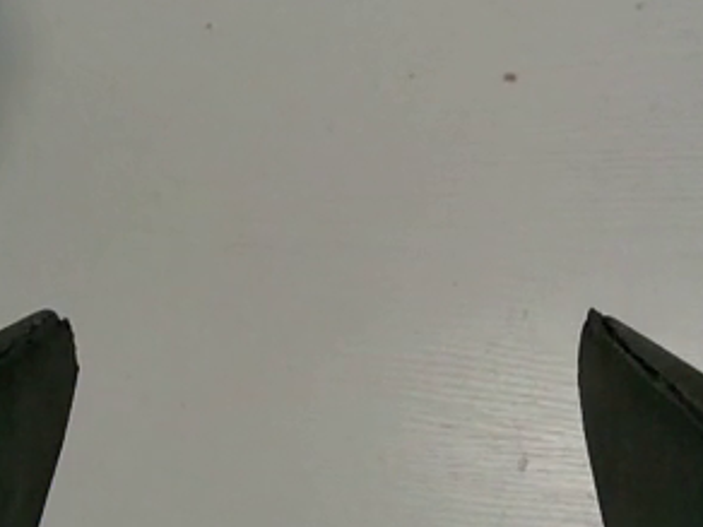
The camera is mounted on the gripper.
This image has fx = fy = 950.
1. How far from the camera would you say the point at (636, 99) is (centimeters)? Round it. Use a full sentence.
The distance between the lens and the point at (636, 99) is 45cm.
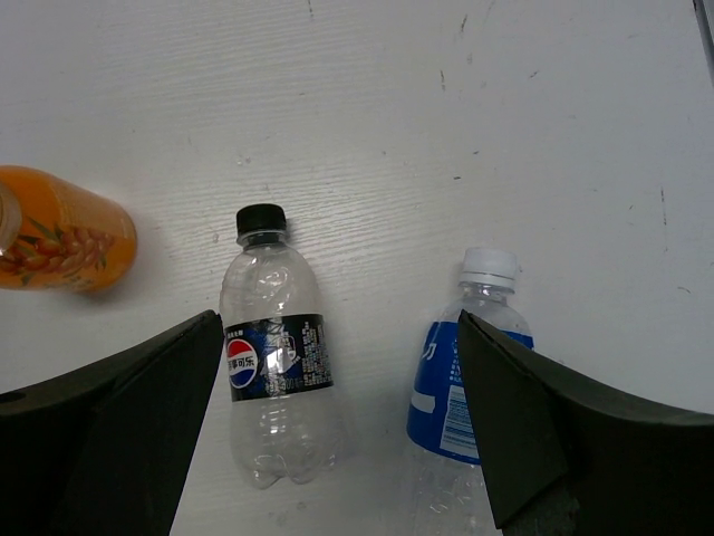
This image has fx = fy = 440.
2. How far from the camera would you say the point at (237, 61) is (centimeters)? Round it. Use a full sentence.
The distance between the lens and the point at (237, 61) is 30cm.
